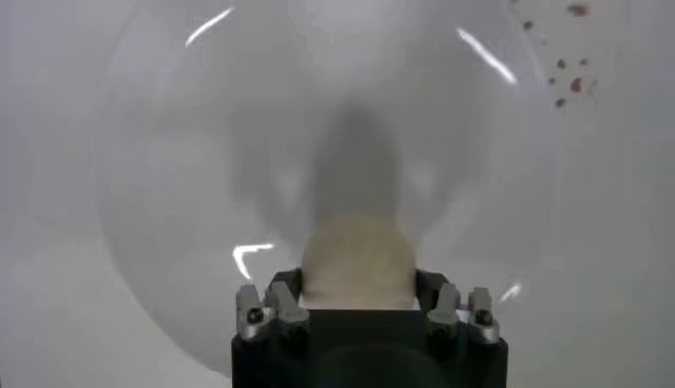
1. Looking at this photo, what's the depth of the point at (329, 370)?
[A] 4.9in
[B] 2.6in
[A]
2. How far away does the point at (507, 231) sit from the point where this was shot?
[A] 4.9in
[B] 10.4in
[B]
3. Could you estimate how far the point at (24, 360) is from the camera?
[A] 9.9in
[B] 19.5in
[A]
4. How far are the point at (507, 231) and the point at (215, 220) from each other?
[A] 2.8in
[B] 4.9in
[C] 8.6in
[C]
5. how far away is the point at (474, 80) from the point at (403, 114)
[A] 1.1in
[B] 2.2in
[B]
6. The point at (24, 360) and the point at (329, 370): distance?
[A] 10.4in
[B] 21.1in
[A]
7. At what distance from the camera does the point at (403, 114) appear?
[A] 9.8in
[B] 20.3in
[A]
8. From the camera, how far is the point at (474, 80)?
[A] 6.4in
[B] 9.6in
[B]
